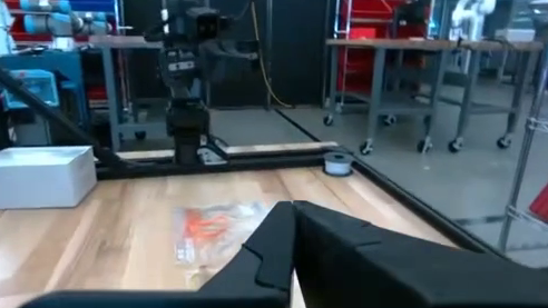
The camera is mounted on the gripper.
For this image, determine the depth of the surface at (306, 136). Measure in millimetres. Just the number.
3484
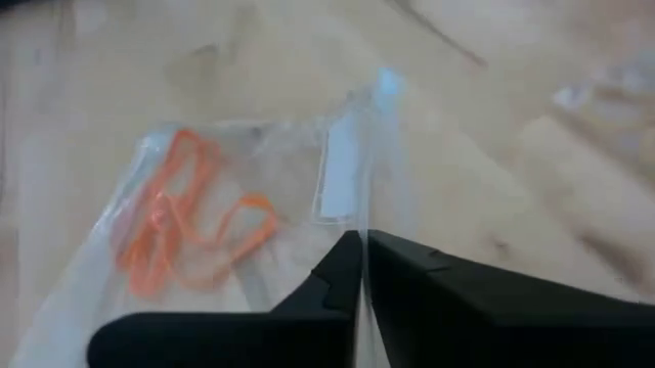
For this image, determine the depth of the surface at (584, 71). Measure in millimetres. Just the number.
183
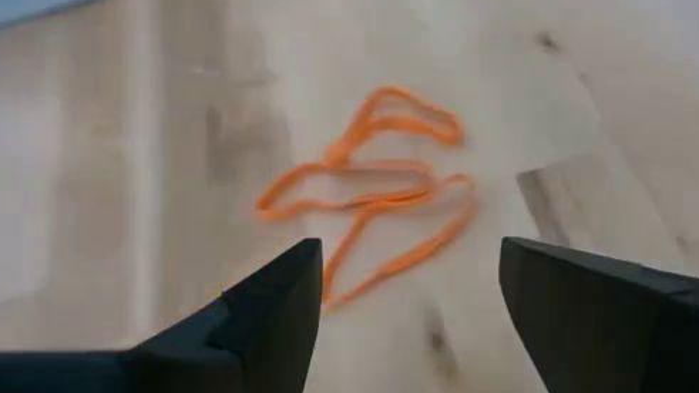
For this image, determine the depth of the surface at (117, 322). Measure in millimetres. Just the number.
213
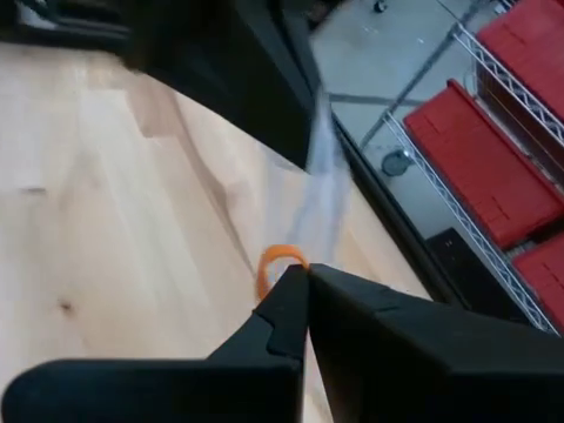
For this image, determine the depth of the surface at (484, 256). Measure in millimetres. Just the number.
1152
